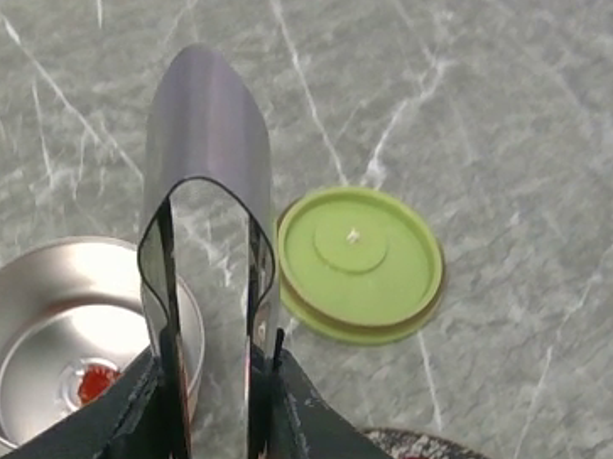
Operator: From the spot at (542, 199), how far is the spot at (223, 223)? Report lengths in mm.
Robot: roughly 235 mm
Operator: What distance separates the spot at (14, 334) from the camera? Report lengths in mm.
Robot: roughly 334 mm
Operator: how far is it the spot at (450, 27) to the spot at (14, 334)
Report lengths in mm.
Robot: roughly 448 mm
